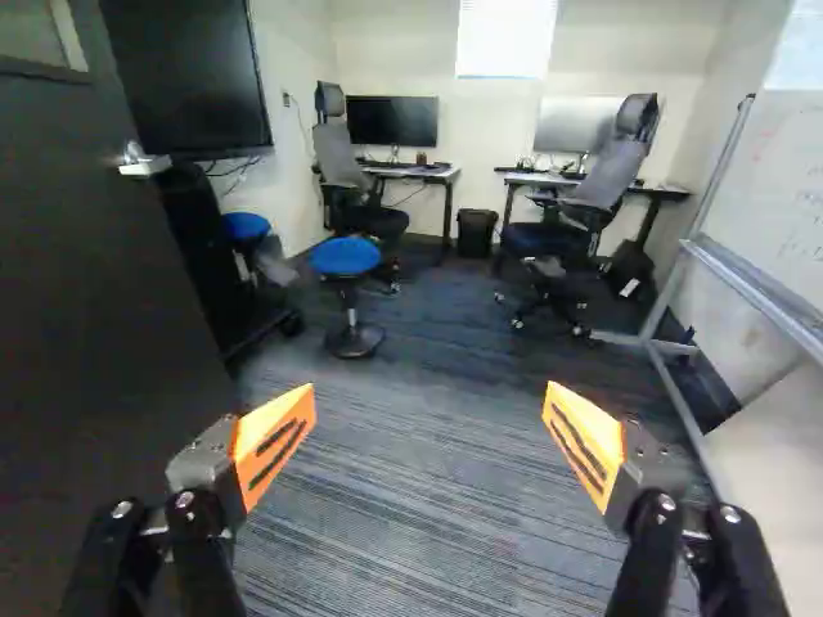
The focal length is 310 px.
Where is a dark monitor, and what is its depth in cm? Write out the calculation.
Location: (381, 121)
Endpoints: (347, 121), (436, 121)
Span in pixels = 436 - 347 = 89 px
True span ≈ 78.1 cm
Depth = focal length · true span / span in pixels = 310 · 78.1 / 89 = 272.0 cm
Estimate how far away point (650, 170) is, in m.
2.416
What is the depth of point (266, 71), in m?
2.014
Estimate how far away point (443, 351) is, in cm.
169.6
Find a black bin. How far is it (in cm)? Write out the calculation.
Location: (476, 224)
Endpoints: (459, 233), (491, 233)
Span in pixels = 491 - 459 = 32 px
True span ≈ 29.6 cm
Depth = focal length · true span / span in pixels = 310 · 29.6 / 32 = 286.8 cm
